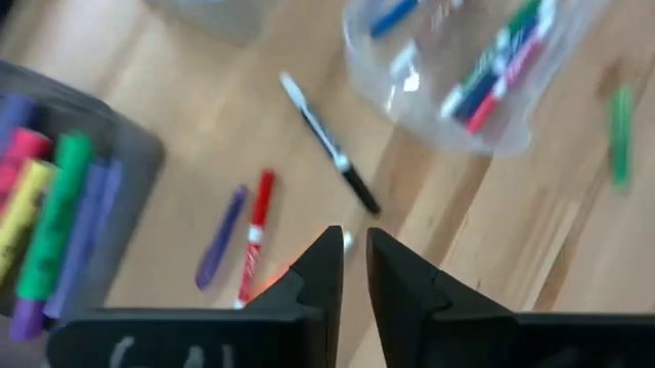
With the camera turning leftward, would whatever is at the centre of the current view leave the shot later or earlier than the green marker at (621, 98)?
later

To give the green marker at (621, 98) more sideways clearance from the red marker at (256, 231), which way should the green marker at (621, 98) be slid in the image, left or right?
right

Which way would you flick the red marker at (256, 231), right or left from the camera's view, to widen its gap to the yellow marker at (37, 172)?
right

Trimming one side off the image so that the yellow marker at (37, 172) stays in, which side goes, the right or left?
right

